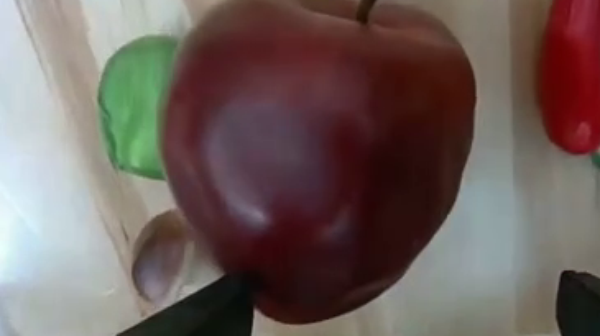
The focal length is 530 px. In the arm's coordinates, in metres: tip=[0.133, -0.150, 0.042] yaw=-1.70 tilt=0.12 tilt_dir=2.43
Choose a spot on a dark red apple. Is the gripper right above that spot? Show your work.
Dark red apple: at (314, 146)
Spot straight below the gripper: (407, 185)
Offset right in the image: about -0.016 m
Offset up in the image: about 0.033 m
Image right, in the arm's axes = (cos(yaw), sin(yaw)) = (cos(-1.70), sin(-1.70)) = (-0.129, -0.992)
Image up, in the arm's axes = (-sin(yaw), cos(yaw)) = (0.992, -0.129)
Move = offset right * image right + offset up * image up = -0.016 * (-0.129, -0.992) + 0.033 * (0.992, -0.129) = (0.035, 0.012) m
Goal = tip + move = (0.133, -0.150) + (0.035, 0.012) = (0.168, -0.138) m
Distance to move = sqrt(0.035^2 + 0.012^2) = 0.037 m
Lined up (within 0.02 m)? 0.037 >= 0.02, so no
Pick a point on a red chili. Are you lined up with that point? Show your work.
Red chili: at (575, 47)
Spot straight below the gripper: (407, 185)
Offset right in the image: about 0.039 m
Offset up in the image: about 0.042 m
Image right, in the arm's axes = (cos(yaw), sin(yaw)) = (cos(-1.70), sin(-1.70)) = (-0.129, -0.992)
Image up, in the arm's axes = (-sin(yaw), cos(yaw)) = (0.992, -0.129)
Move = offset right * image right + offset up * image up = 0.039 * (-0.129, -0.992) + 0.042 * (0.992, -0.129) = (0.037, -0.044) m
Goal = tip + move = (0.133, -0.150) + (0.037, -0.044) = (0.170, -0.194) m
Distance to move = sqrt(0.037^2 + (-0.044)^2) = 0.057 m
Lined up (within 0.02 m)? 0.057 >= 0.02, so no
